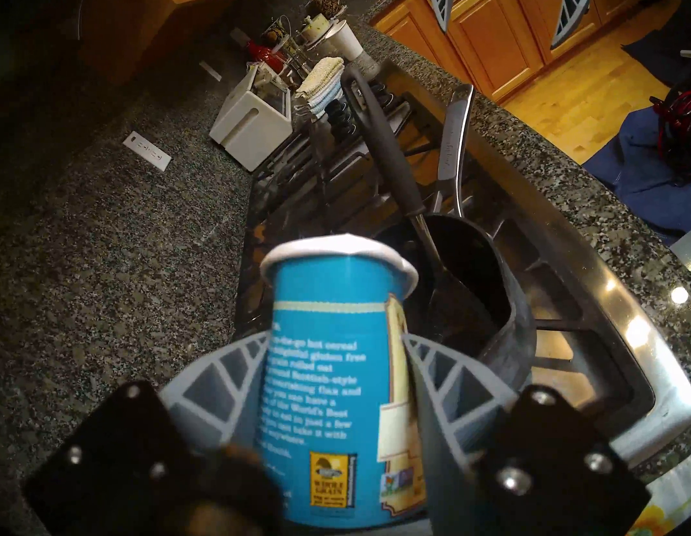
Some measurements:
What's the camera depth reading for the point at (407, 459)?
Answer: about 9.6 cm
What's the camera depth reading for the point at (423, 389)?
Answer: about 8.6 cm
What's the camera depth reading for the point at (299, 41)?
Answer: about 160.1 cm
